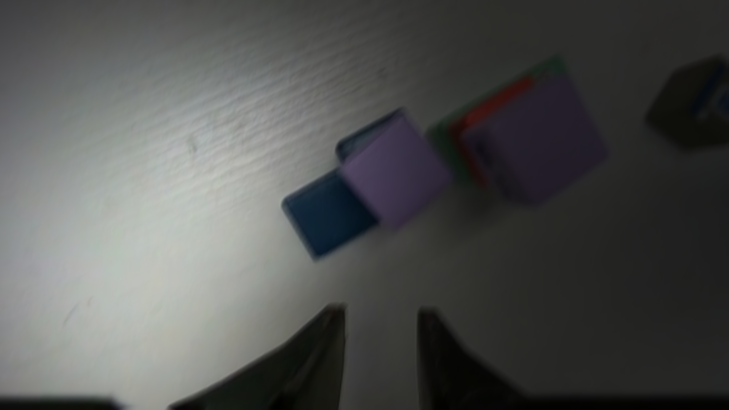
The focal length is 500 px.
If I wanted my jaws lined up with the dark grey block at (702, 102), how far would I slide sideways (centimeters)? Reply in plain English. My estimate is 13.9cm right.
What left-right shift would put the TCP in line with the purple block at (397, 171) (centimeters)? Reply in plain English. About 0.5cm right, I think.
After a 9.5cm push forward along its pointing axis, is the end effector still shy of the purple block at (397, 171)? no
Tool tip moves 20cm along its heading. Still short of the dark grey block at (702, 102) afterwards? no
